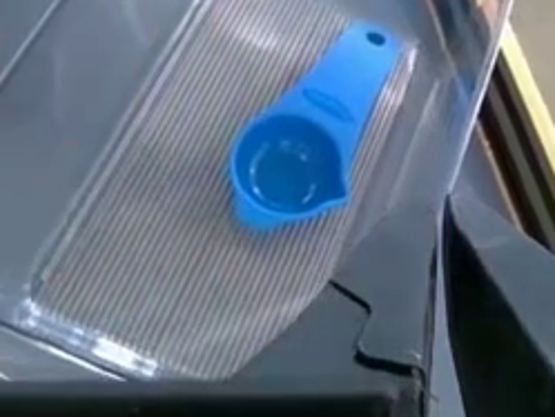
The blue measuring cup located at column 295, row 146 is roughly 0.04 m across.
From the viewpoint of this photo, the blue measuring cup located at column 295, row 146 is 0.32 m away.
